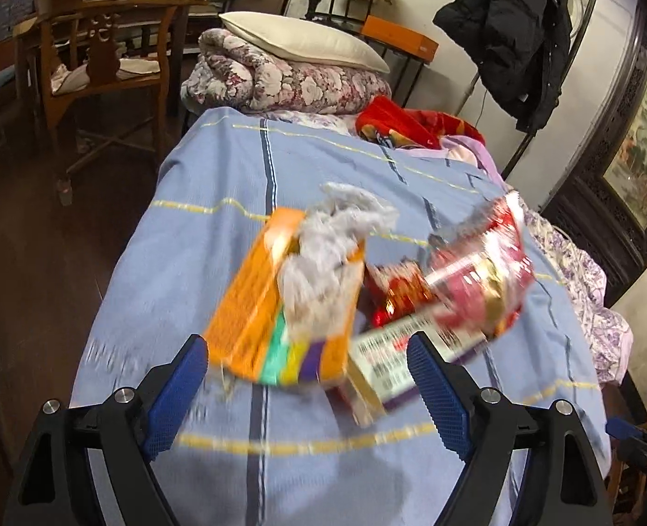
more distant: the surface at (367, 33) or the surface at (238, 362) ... surface at (367, 33)
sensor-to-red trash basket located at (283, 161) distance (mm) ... Not in the image.
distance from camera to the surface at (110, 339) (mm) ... 119
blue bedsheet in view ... Yes.
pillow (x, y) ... (302, 47)
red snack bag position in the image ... (479, 270)
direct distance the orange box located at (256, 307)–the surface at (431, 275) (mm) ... 88
